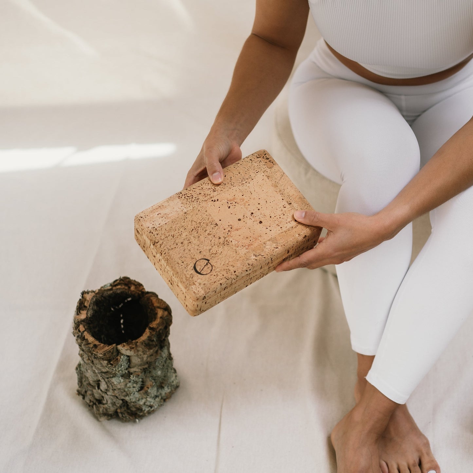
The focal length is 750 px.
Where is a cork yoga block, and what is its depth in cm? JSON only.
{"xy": [225, 231], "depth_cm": 96.8}
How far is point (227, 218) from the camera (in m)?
0.980
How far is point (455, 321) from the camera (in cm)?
99.2
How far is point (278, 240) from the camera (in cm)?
96.5
